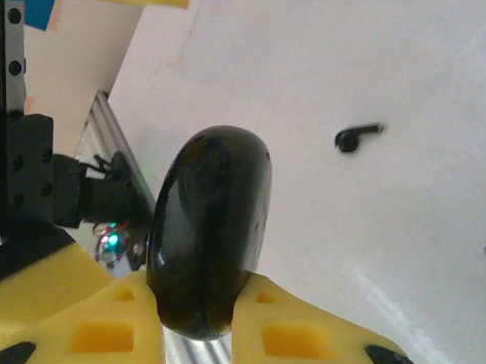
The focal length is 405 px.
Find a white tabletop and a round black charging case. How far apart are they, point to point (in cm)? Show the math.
White tabletop: pixel (330, 10), depth ≈ 32.1 cm
Round black charging case: pixel (211, 216), depth ≈ 7.3 cm
Offset across the image ≈ 16.5 cm
Depth offset = 32.1 - 7.3 = 24.8 cm
Total distance = √(offset across the image² + depth offset²) = √(16.5² + 24.8²) = 29.8 cm
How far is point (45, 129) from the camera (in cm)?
17.0
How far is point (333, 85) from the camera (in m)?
0.303
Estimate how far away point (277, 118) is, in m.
0.350
